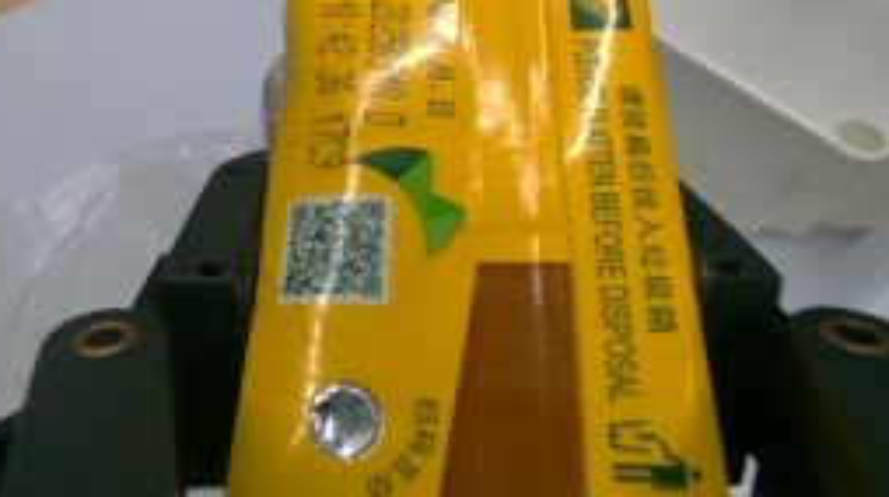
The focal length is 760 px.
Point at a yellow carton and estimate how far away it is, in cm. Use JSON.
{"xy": [477, 435], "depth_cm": 6.7}
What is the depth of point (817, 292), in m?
0.299
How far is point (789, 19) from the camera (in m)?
0.403
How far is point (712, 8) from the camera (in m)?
0.412
